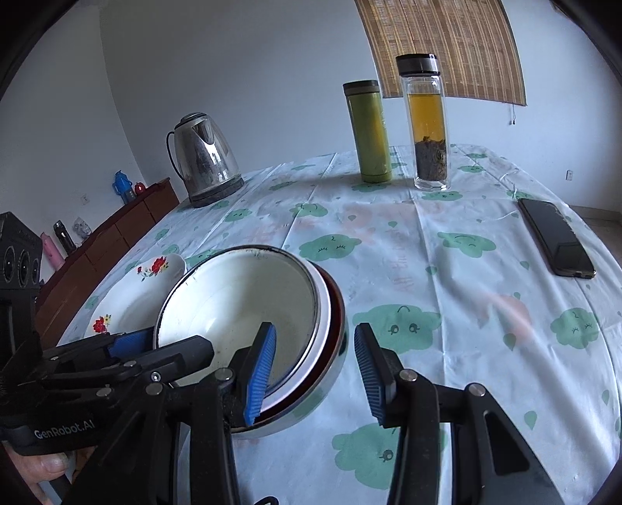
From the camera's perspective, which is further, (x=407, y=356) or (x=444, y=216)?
(x=444, y=216)

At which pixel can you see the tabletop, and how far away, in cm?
[486,349], 12.9 cm

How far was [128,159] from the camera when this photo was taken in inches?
73.01

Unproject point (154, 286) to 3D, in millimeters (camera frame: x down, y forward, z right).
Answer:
(25, 264, -210)

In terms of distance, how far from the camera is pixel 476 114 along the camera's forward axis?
113.2 cm

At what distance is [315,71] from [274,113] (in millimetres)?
449

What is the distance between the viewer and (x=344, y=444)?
4.45 inches

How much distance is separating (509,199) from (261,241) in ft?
1.239

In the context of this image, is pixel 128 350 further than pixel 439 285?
No

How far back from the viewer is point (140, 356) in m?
0.087

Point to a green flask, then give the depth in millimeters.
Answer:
(369,132), 344 millimeters

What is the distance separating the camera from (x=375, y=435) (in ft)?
0.371

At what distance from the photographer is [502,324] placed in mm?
138

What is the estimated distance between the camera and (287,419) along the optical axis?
0.094m

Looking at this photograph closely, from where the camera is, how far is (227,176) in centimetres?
55.2

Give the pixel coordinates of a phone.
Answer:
(556, 237)

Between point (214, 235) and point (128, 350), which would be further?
point (214, 235)

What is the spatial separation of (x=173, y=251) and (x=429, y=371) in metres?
0.433

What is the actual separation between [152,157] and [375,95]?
2.578 m

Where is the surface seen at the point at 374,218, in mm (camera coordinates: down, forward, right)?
(-62, 295, 77)

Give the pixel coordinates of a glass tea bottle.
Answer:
[425,124]
